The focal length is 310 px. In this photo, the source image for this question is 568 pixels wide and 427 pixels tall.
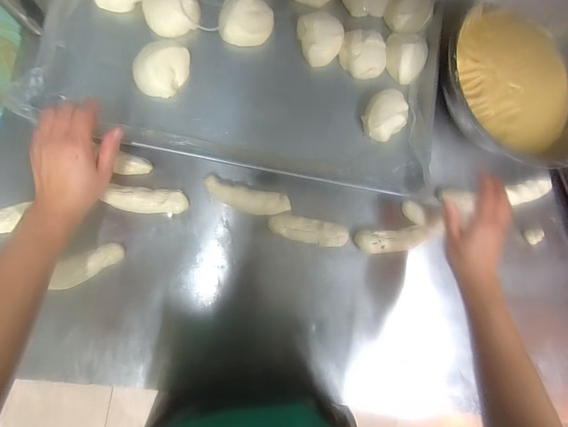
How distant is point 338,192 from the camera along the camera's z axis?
1.699 feet

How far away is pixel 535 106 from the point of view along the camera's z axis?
615 millimetres

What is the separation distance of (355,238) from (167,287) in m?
0.31

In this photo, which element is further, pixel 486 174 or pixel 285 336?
pixel 285 336

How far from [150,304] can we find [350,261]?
1.065 ft

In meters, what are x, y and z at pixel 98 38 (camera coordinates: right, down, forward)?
(-0.285, -0.267, 0.474)

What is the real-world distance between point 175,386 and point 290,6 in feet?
2.10

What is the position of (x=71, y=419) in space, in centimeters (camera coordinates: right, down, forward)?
(-82.8, 80.3, 120.8)

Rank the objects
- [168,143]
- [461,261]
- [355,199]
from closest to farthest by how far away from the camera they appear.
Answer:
[461,261], [168,143], [355,199]

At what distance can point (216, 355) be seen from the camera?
1.598ft

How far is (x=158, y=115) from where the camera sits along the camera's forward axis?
0.49 meters

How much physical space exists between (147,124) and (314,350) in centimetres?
44.5

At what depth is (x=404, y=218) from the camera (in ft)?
1.75

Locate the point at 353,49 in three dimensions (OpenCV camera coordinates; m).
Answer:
(0.119, -0.278, 0.527)

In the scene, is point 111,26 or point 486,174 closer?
point 486,174

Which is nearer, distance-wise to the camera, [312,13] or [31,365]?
[31,365]

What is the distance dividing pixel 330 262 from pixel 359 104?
27.9 cm

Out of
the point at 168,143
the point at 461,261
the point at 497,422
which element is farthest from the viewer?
the point at 168,143

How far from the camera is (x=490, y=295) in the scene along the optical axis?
399mm

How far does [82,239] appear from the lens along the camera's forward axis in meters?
0.45

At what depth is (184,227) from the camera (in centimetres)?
48.7

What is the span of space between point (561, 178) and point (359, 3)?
1.660 feet

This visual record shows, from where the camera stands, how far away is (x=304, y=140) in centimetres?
52.3
